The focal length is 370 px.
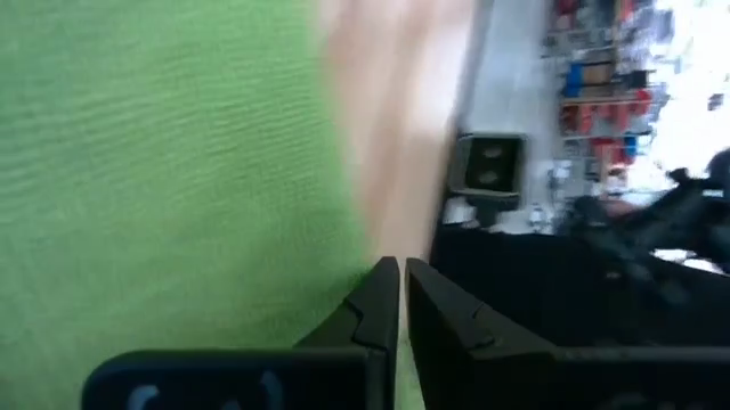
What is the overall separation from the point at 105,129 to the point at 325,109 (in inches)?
3.14

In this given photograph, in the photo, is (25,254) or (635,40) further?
(635,40)

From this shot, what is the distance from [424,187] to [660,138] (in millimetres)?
3822

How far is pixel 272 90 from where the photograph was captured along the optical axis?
12.2cm

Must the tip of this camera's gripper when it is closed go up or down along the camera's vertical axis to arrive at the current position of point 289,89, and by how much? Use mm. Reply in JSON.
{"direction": "up", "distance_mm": 61}

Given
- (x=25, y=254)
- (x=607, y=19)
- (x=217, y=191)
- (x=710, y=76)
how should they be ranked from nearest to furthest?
(x=25, y=254), (x=217, y=191), (x=710, y=76), (x=607, y=19)

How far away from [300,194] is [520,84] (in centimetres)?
375.8

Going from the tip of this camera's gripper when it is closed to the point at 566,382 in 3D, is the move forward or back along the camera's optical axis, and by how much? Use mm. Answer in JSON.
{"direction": "back", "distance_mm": 74}

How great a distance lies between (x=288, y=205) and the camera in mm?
133

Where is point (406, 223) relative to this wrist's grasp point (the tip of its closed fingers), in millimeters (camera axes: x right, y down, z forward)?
(13, -10, 108)

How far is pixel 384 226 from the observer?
0.639 ft

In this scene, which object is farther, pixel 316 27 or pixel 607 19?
pixel 607 19

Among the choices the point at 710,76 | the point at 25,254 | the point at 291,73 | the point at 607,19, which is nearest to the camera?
the point at 25,254

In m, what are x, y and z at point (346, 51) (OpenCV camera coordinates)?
(-0.009, -0.066, 0.154)

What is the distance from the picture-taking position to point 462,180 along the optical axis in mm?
247

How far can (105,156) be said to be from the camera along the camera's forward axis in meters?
0.083

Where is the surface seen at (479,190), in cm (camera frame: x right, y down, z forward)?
(7.3, -1.2, 24.0)

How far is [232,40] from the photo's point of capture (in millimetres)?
108

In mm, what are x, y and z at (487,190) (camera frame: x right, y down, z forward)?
(77, -11, 238)

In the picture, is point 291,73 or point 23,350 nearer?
point 23,350

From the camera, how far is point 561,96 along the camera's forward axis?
3.618 meters

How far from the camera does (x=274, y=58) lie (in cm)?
12.2

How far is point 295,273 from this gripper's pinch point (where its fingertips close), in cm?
4.8

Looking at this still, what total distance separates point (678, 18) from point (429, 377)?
4.623 meters

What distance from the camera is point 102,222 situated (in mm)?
84

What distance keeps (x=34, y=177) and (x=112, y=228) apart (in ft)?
0.059

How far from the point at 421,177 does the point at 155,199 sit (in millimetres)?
162
